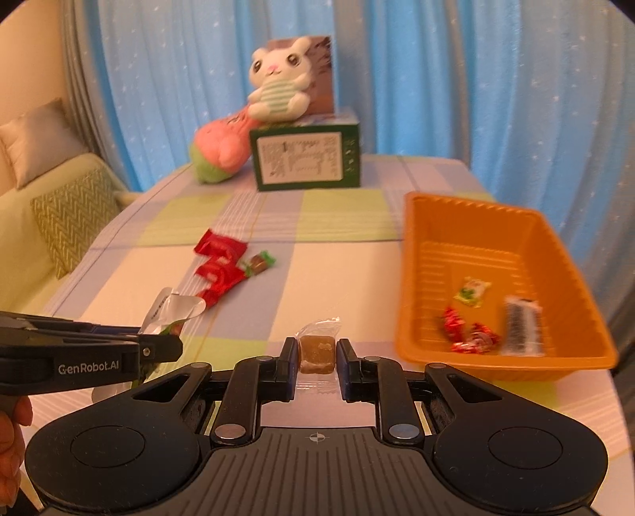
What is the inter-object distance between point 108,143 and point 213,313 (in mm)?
1394

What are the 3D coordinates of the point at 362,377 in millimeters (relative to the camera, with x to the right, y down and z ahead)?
(15, 35, 96)

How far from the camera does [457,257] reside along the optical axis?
37.1cm

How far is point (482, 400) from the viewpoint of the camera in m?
0.068

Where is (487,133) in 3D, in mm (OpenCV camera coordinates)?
(470, -389, 654)

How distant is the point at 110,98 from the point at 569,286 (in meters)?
1.694

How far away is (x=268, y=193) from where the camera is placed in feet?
1.809

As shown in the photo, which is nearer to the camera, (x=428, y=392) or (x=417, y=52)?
(x=428, y=392)

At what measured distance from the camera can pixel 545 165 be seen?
0.589 meters

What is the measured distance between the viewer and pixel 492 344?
0.823 ft

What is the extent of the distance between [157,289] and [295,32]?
0.780m

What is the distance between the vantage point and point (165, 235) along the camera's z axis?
0.467 m

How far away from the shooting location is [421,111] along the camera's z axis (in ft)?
2.343

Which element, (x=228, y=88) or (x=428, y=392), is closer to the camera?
(x=428, y=392)

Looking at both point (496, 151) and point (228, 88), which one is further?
point (228, 88)

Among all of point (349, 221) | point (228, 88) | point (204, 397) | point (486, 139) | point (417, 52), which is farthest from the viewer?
point (228, 88)

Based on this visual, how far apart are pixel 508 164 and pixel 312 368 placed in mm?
867

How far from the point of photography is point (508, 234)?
0.360 m

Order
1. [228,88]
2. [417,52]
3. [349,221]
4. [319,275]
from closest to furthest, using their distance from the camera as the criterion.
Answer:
[319,275], [349,221], [417,52], [228,88]

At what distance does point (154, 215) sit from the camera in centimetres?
53.2

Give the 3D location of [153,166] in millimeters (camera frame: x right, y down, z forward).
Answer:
(-766, -506, 1175)

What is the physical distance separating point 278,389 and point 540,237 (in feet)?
1.306

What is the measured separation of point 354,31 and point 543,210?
72.2 centimetres
